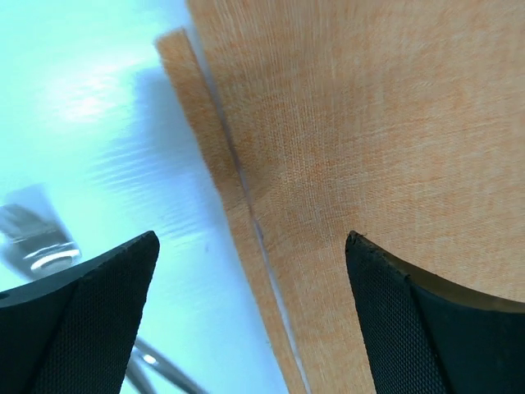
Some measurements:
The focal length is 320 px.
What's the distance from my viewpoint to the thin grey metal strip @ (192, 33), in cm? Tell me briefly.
Around 12.9 cm.

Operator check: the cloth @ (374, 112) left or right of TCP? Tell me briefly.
From what I can see, right.

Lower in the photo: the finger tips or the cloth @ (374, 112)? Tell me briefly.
In the photo, the finger tips appear lower than the cloth @ (374, 112).

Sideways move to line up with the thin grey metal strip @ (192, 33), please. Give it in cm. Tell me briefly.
Maybe 2.3 cm left.

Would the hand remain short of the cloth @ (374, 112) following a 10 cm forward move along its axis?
no

